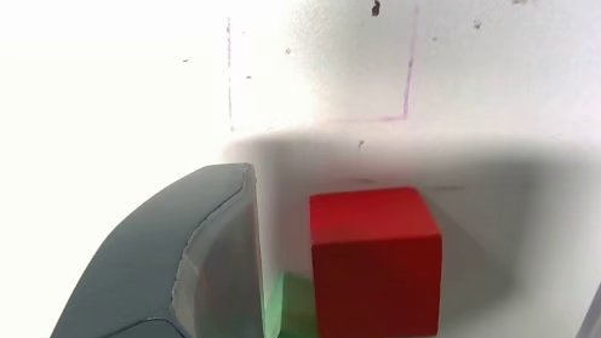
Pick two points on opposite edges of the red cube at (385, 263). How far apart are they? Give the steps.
True span ≈ 3.9 cm
Edge pixels: (312, 269), (442, 260)
Apparent span = √((442 - 312)² + (269 - 260)²) = 130 px
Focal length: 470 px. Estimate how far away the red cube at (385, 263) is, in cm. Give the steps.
Depth = focal length · true span / apparent span = 470 · 3.9 / 130 = 14.1 cm
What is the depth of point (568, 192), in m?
0.17
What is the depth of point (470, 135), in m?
0.17
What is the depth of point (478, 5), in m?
0.15
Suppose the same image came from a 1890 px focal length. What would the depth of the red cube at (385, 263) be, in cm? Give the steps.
Depth = focal length · true span / apparent span = 1890 · 3.9 / 130 = 56.7 cm
